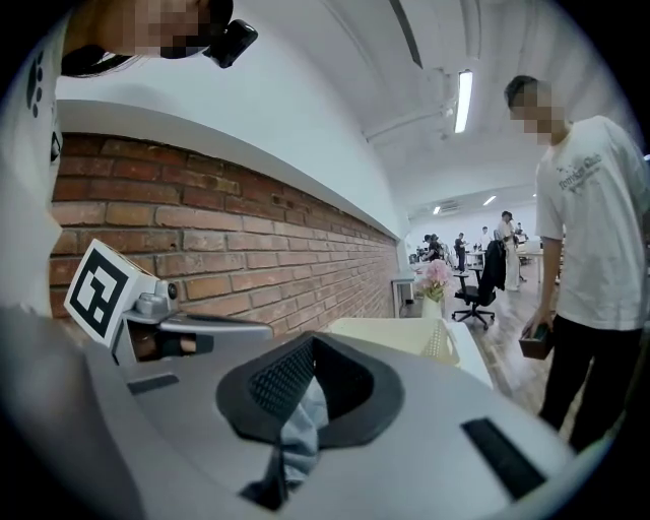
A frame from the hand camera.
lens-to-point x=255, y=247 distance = 18 inches
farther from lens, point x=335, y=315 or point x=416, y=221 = point x=416, y=221
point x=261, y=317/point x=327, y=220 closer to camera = point x=261, y=317
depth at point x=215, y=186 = 14 inches
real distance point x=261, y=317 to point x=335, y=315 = 18 inches
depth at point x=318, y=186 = 24 inches
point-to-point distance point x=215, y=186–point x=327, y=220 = 23 inches
